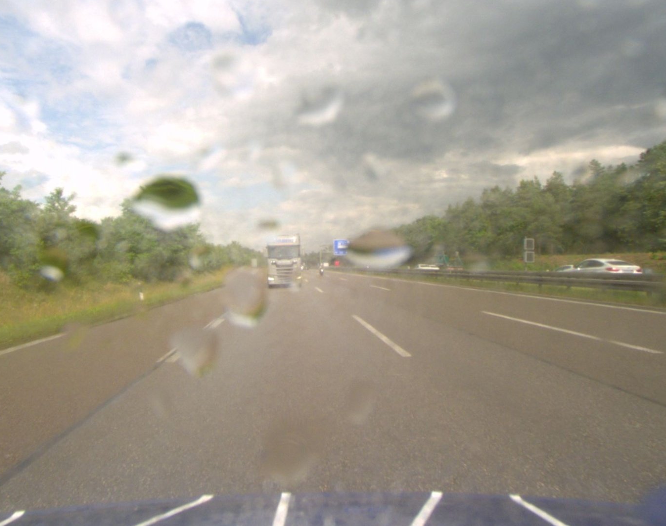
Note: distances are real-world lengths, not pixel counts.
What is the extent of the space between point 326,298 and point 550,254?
7136 centimetres

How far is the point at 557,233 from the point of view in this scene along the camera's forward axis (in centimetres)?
8098

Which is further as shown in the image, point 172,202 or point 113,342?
point 172,202

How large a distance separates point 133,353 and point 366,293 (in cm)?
1650

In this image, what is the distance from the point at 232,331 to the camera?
36.4 feet

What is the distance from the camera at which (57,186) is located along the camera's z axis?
31434 millimetres

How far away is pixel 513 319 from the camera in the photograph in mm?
12371

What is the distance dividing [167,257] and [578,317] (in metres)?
35.0

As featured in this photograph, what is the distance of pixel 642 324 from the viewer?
37.4ft

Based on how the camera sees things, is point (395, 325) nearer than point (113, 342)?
No

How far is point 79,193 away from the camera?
32.9 metres

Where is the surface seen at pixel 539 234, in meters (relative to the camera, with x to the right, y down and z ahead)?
(35.20, -4.91, 82.07)

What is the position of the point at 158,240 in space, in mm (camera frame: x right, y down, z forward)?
(-16974, -2177, 41362)

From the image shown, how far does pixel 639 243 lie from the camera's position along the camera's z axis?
3166 inches

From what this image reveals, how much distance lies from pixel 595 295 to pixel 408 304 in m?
6.34

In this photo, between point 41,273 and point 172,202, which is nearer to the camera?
point 41,273

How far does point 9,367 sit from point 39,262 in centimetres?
1599

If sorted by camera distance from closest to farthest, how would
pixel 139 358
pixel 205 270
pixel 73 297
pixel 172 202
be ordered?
pixel 139 358, pixel 73 297, pixel 172 202, pixel 205 270

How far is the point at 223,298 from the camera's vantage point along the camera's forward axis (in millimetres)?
23239

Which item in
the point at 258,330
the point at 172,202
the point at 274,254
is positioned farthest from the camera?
the point at 172,202

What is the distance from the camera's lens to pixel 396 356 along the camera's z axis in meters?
7.91

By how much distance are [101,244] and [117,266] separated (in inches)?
98.6

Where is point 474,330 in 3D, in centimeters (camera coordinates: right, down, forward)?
(321, 157, 1075)
